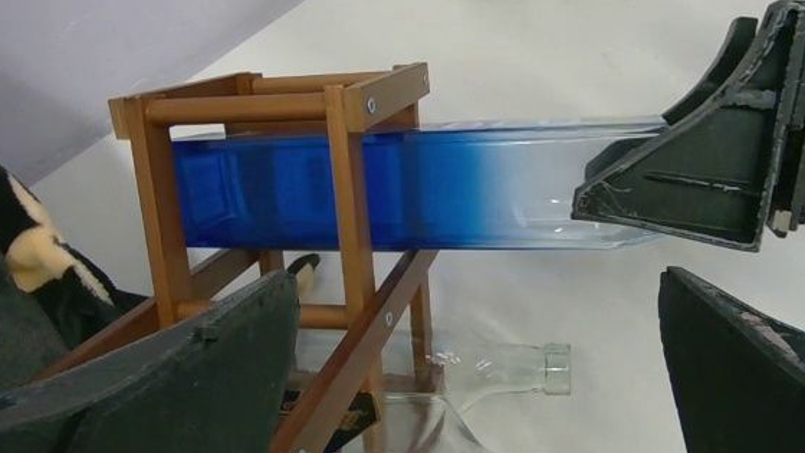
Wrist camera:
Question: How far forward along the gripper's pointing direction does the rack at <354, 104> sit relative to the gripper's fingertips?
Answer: Roughly 5.2 in.

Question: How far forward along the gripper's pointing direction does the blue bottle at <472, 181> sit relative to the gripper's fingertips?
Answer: Roughly 5.1 in.

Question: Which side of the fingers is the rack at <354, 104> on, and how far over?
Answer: Left: 2.2 in.

